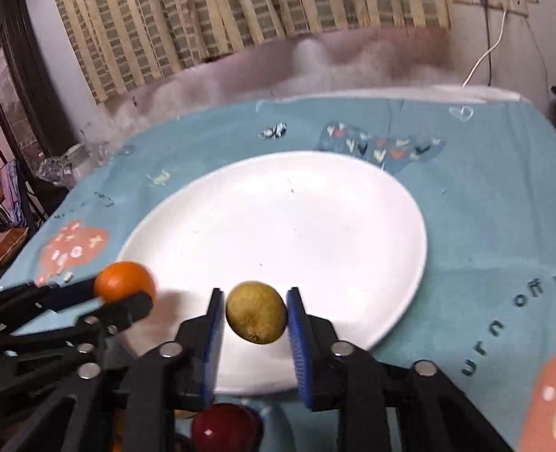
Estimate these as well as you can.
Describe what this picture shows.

Black robotic grippers hold a brownish round fruit and an orange one near a white plate, with more fruit below, on a blue patterned surface.

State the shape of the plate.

The plate is round.

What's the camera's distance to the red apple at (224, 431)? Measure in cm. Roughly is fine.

12

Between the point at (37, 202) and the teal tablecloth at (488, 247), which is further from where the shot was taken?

point at (37, 202)

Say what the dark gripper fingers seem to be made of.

They seem to be made of black plastic.

